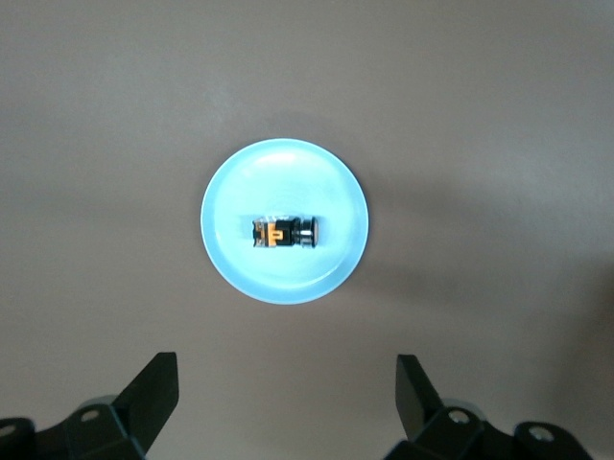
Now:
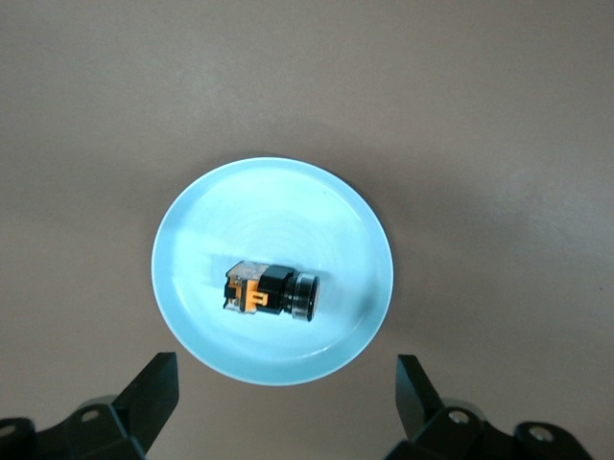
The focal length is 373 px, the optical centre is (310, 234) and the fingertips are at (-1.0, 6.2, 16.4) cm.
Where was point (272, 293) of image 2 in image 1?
[285, 230]
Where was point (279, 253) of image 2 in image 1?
[288, 208]
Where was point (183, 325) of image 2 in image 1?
[226, 268]
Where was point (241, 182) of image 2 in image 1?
[255, 160]
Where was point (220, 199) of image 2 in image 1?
[242, 175]
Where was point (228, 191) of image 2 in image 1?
[248, 167]
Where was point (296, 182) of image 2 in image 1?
[293, 155]
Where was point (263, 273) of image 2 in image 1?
[277, 219]
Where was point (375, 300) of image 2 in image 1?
[358, 231]
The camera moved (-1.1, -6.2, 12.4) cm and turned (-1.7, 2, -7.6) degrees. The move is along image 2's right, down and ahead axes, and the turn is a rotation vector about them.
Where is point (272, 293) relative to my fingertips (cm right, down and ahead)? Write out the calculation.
In image 1: (285, 230)
Lens distortion: small
With the camera's turn undone = (285, 230) rotated by (1.7, -2, 7.6) degrees = (273, 215)
Shift in y = 215 - 293 = -78 px
Pixels from centre = 215 - 234 = -19 px
Depth = (focal length * move down - pixels from centre * move ahead) / shift = (373 * (-6.2) - (-19) * 12.4) / (-78) = (-2312.6 - (-235.6)) / (-78) = -2077 / (-78) = 26.6 cm
Right of the camera = (x - centre x) * depth / focal length = (272 - 310) * 26.6 / 373 = -2.7 cm
Down from the camera = (y - centre y) * depth / focal length = (293 - 234) * 26.6 / 373 = 4.2 cm
From the fingertips = (right, down, depth) - fingertips = (-2.7, 4.2, 26.6) - (-1.0, 6.2, 16.4) = (-1.7, -2.0, 10.2) cm
Would closing now pinch that exact spot? no
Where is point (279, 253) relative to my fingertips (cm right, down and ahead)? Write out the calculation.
In image 1: (288, 208)
Lens distortion: small
With the camera's turn undone = (288, 208) rotated by (1.7, -2, 7.6) degrees = (279, 193)
Shift in y = 193 - 253 = -60 px
Pixels from centre = 193 - 234 = -41 px
Depth = (focal length * move down - pixels from centre * move ahead) / shift = (373 * (-6.2) - (-41) * 12.4) / (-60) = (-2312.6 - (-508.4)) / (-60) = -1804.2 / (-60) = 30.1 cm
Right of the camera = (x - centre x) * depth / focal length = (279 - 310) * 30.1 / 373 = -2.5 cm
Down from the camera = (y - centre y) * depth / focal length = (253 - 234) * 30.1 / 373 = 1.5 cm
From the fingertips = (right, down, depth) - fingertips = (-2.5, 1.5, 30.1) - (-1.0, 6.2, 16.4) = (-1.5, -4.7, 13.7) cm
Would closing now pinch that exact spot? no
